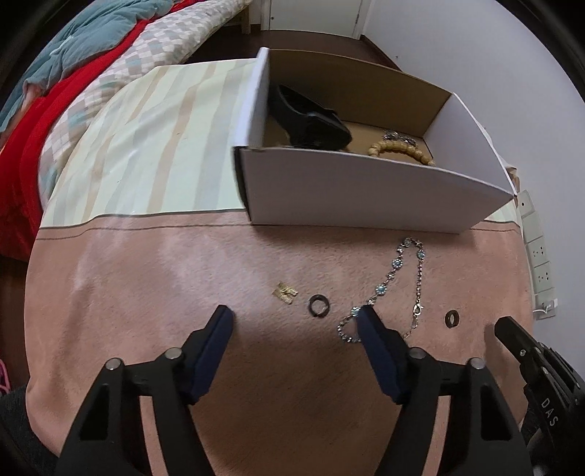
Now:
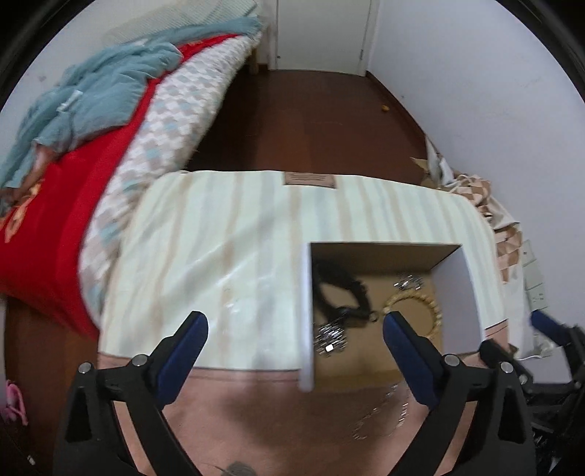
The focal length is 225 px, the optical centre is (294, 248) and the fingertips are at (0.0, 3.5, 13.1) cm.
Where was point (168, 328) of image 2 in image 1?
[105, 177]
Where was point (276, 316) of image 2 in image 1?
[228, 148]
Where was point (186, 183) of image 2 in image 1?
[161, 72]
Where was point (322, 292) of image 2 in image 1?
[284, 103]
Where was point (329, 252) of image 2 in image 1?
[295, 69]
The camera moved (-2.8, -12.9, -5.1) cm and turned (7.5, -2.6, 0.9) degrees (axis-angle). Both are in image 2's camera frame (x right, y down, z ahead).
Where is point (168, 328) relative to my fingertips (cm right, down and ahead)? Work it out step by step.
Same point in image 1: (105, 177)
Lens distortion: too large to triangulate
Depth ≈ 20.8 cm
Right of the camera ≈ -13.8 cm
Down from the camera ≈ 8.8 cm
Offset = (right, down, depth) - fingertips = (-13.8, 8.8, 20.8) - (0.0, 3.5, 13.1) = (-13.8, 5.3, 7.7) cm
Between the fingers? no
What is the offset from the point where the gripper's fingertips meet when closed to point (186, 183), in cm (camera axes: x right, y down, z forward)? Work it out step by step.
Same point in image 1: (161, 72)
Lens distortion: too large to triangulate
Depth ≈ 29.8 cm
Right of the camera ≈ -16.1 cm
Down from the camera ≈ -9.6 cm
Offset = (right, down, depth) - fingertips = (-16.1, -9.6, 29.8) - (0.0, 3.5, 13.1) = (-16.1, -13.1, 16.7) cm
Between the fingers? no
